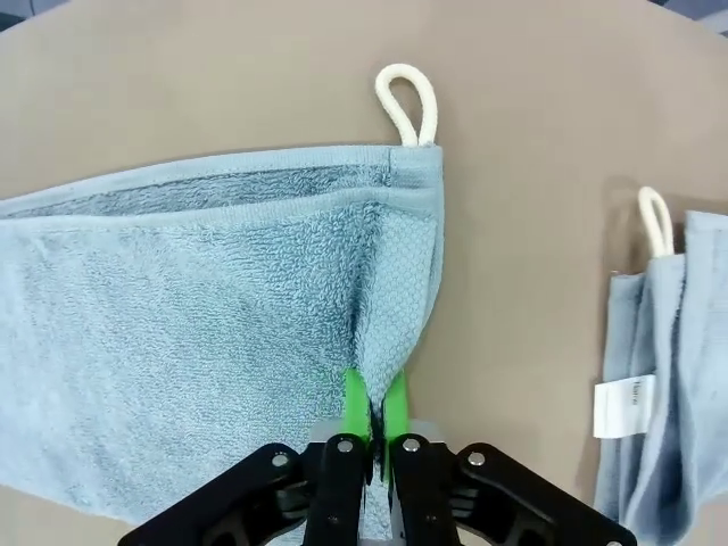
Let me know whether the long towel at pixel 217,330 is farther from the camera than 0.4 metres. No.
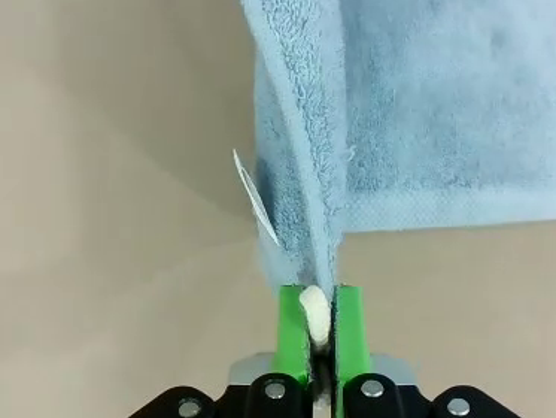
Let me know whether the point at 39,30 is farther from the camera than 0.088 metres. Yes.
